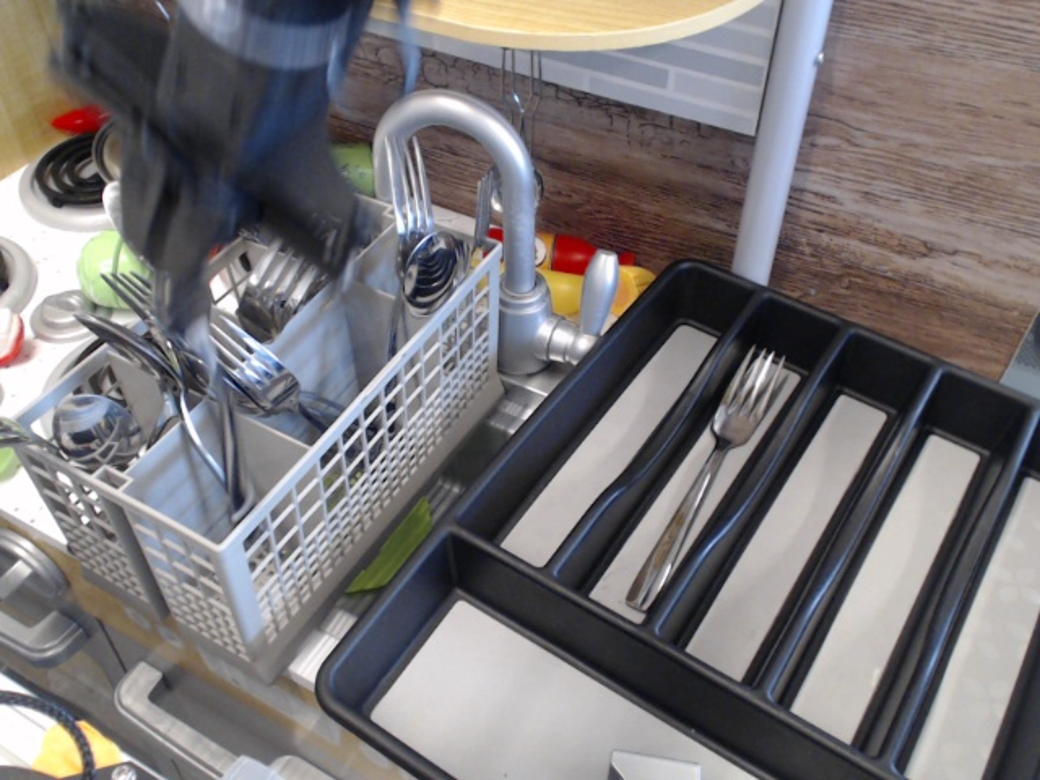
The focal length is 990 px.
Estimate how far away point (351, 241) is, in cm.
26.9
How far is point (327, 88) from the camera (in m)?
0.273
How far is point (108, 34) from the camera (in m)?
0.252
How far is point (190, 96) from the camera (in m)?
0.247
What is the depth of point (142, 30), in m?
0.257
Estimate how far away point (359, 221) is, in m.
0.259
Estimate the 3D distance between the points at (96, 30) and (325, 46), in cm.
6.0
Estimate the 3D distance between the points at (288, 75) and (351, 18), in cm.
2.6
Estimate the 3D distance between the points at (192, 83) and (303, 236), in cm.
4.9
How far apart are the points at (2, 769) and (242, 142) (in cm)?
17.9
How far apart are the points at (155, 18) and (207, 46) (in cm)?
3.9
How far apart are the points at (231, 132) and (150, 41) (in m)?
0.035
